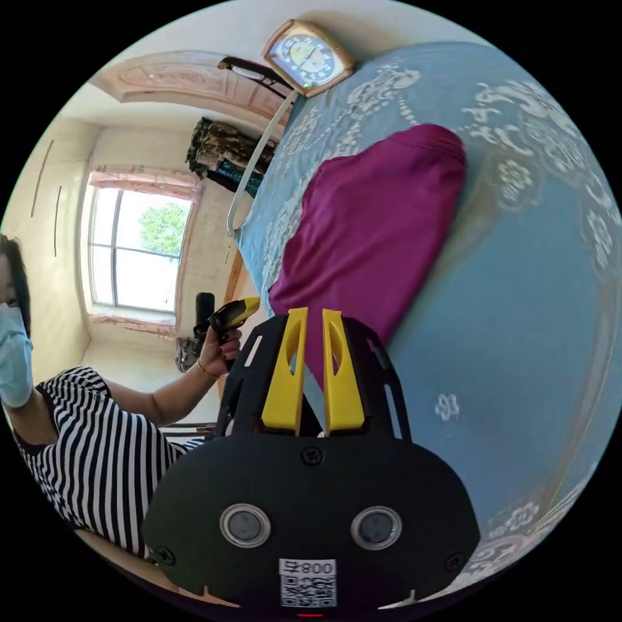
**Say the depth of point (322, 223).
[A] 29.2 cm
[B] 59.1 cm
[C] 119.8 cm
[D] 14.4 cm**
[A] 29.2 cm

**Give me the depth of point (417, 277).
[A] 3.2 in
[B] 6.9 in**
[B] 6.9 in

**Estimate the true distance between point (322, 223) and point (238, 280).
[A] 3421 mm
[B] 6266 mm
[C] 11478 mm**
[A] 3421 mm

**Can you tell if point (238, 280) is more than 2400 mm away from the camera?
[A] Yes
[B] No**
[A] Yes

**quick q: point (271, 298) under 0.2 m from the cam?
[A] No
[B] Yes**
[A] No

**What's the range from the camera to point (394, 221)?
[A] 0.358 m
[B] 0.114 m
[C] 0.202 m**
[C] 0.202 m

